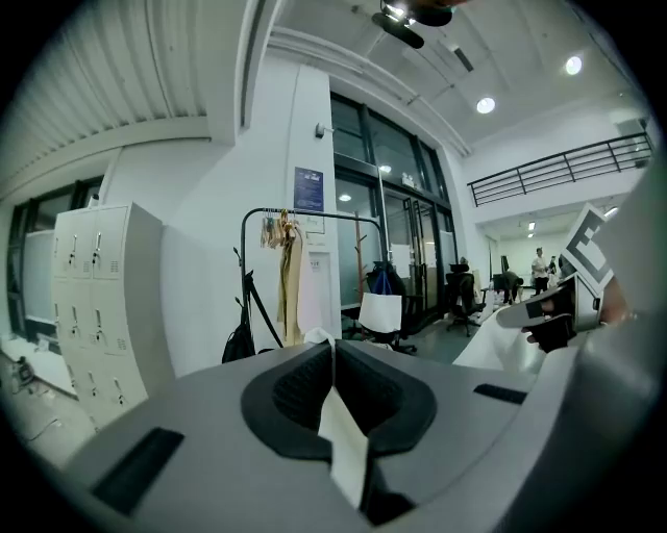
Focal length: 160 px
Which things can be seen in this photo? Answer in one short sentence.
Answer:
There are lockers, a garment rail with hangers, office chairs, glass doors, ceiling lights, a railing and people in the background.
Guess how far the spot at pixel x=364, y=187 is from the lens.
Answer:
2.39 m
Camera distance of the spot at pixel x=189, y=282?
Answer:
1.00 m
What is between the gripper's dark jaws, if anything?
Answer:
A thin, pale, flat strip
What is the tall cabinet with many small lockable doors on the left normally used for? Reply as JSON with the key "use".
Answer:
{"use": "storing personal belongings securely"}
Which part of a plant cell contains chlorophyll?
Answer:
The chloroplast
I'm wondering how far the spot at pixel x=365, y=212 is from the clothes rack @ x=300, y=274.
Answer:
1.92 m
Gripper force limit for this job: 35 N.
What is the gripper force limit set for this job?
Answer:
35 N
